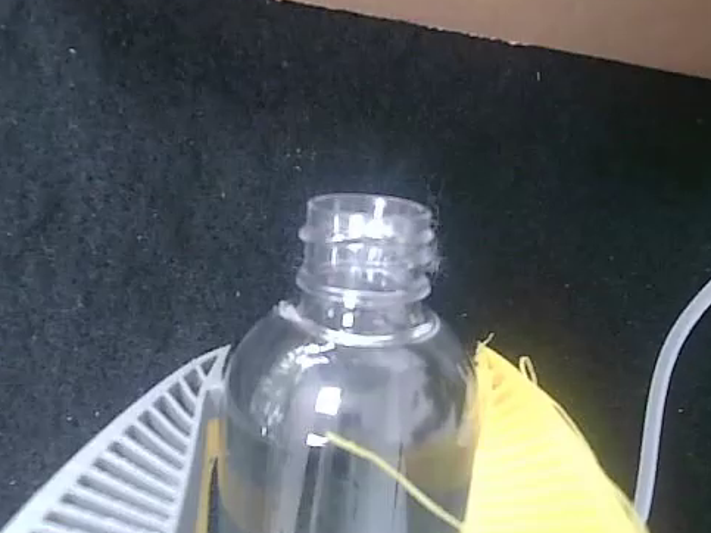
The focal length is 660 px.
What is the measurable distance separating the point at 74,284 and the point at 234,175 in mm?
44

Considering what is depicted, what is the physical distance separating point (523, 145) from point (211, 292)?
79 mm

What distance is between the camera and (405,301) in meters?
0.11

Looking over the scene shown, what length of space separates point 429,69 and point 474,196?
31 mm

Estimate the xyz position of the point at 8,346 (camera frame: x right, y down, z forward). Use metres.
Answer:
(-0.079, 0.018, 0.150)

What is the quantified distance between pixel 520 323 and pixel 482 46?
6.4 cm

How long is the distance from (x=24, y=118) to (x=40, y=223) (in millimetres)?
24

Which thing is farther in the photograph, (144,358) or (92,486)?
(144,358)

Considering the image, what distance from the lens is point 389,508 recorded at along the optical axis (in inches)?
4.07

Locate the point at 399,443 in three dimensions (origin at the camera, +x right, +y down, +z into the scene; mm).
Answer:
(7, 28, 103)

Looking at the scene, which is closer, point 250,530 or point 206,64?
point 250,530

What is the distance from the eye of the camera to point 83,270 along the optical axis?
0.496 feet

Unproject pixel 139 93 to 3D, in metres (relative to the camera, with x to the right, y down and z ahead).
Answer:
(-0.049, -0.039, 0.153)

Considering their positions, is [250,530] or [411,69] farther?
[411,69]

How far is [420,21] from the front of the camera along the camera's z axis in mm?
153

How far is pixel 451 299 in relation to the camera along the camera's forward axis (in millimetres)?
151

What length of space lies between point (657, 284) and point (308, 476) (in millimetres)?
95

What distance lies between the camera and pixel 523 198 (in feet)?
0.50

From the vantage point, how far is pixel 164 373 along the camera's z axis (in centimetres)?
15.0

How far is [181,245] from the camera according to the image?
152 millimetres

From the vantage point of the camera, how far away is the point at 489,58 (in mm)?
154
